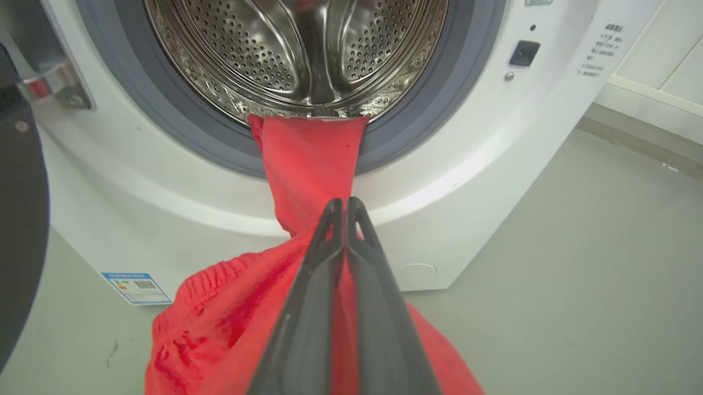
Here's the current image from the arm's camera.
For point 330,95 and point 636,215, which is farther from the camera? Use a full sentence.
Of the two, point 330,95 and point 636,215, the farther is point 636,215.
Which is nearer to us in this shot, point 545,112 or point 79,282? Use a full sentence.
Weighing point 545,112 against point 79,282 for camera distance, the nearer is point 545,112.
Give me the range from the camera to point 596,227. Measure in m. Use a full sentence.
The z-distance from the camera to point 596,227 is 0.793 m.
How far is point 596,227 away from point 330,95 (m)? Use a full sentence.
Measured point to point, point 596,227 and point 330,95 are 0.873 m apart.
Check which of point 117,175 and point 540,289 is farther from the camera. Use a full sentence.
Given point 117,175 and point 540,289, the farther one from the lens is point 540,289.
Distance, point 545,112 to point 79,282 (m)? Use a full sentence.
The 3D distance between point 545,112 and point 79,282 comes to 0.804 m.
